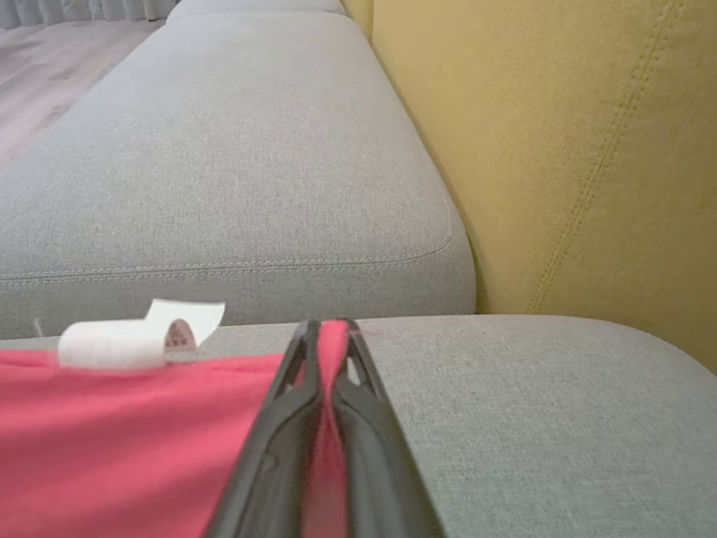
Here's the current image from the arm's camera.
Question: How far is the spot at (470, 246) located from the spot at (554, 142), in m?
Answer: approximately 0.154 metres

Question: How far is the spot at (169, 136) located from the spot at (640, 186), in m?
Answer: approximately 0.473 metres

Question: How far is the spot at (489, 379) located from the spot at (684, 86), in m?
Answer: approximately 0.219 metres

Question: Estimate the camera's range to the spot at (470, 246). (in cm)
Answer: approximately 48.3 centimetres

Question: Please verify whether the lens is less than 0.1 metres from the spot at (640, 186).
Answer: no

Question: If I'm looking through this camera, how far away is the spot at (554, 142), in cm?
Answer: approximately 35.1 centimetres

